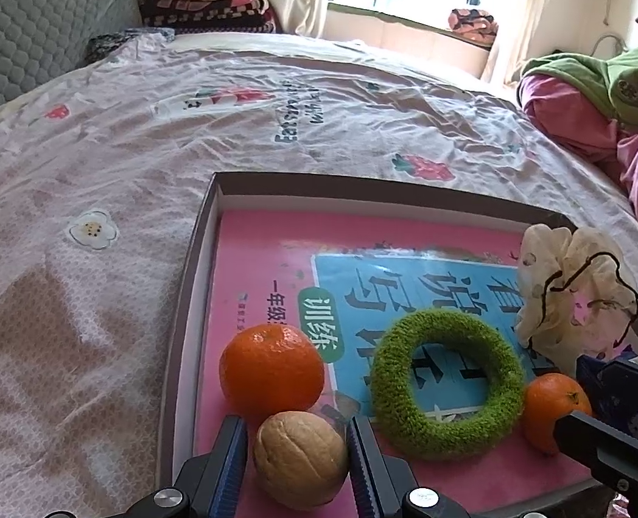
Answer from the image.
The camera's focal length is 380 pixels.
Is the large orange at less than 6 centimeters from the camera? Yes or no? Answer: no
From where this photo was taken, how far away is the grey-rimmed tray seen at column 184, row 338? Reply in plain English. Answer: About 14.2 centimeters from the camera.
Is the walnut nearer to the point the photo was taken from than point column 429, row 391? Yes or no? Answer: yes
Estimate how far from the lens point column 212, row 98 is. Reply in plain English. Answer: 45.0 centimeters.
